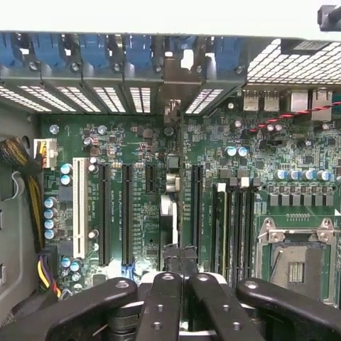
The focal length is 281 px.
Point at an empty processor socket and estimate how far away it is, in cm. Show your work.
Location: (296, 266)
Opposite edges: (256, 250), (335, 269)
Span in the image = √((335 − 256)² + (269 − 250)²) = 81 px
Physical span ≈ 7.9 cm
Depth = focal length × physical span / span in the image = 281 × 7.9 / 81 = 27.4 cm
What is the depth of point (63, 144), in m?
0.244
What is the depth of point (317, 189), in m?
0.256
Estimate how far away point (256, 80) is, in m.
0.207
